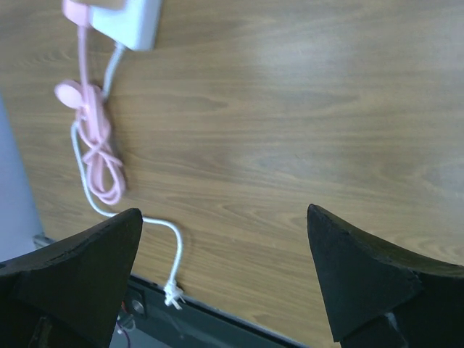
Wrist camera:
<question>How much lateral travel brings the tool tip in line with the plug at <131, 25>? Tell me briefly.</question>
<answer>Should be 10.4 cm to the left.</answer>
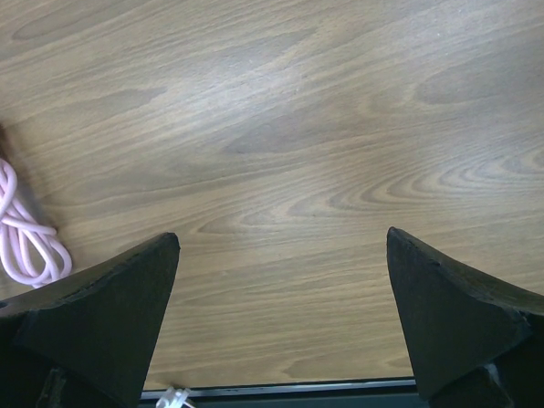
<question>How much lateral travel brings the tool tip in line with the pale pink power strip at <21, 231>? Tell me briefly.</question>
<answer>Should be 26.2 cm to the left.</answer>
